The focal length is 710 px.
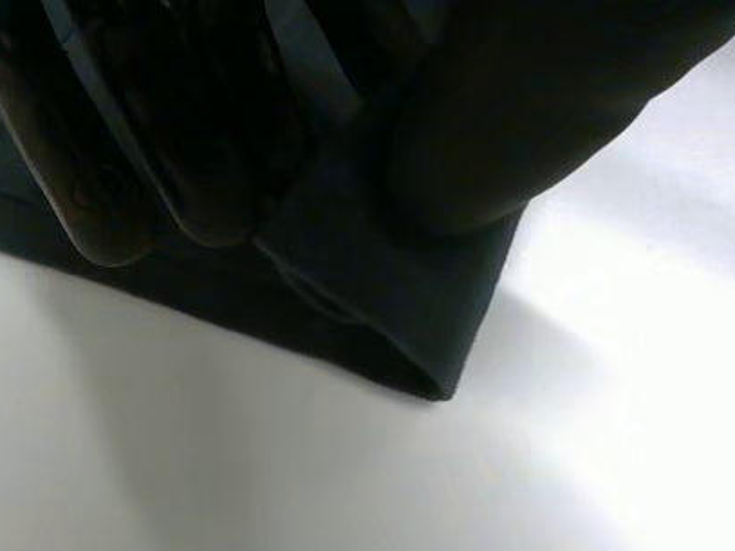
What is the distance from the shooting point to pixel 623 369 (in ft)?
0.80

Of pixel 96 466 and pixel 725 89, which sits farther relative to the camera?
pixel 725 89

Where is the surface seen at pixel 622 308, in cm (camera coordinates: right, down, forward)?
(8.6, 1.1, 25.2)

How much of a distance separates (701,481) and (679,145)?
0.415 feet

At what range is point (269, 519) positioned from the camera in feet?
0.72

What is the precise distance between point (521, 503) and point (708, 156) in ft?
0.50

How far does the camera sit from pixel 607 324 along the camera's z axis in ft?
0.82

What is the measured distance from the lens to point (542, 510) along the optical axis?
0.22 m

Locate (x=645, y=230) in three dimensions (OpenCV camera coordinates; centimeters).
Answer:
(10.0, -1.7, 26.5)

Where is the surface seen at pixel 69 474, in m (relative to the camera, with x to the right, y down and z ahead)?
(-0.097, 0.065, 0.225)

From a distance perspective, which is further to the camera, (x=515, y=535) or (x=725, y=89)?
(x=725, y=89)

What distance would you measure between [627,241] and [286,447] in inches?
5.56

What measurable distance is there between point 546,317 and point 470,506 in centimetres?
6.9

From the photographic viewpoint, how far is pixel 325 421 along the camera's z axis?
0.23 metres

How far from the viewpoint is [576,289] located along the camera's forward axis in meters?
0.25

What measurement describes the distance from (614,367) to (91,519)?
0.18m

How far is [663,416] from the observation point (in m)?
0.24

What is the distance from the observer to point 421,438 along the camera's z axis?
231 mm

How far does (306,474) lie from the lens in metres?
0.23

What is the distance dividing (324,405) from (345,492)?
0.094 ft
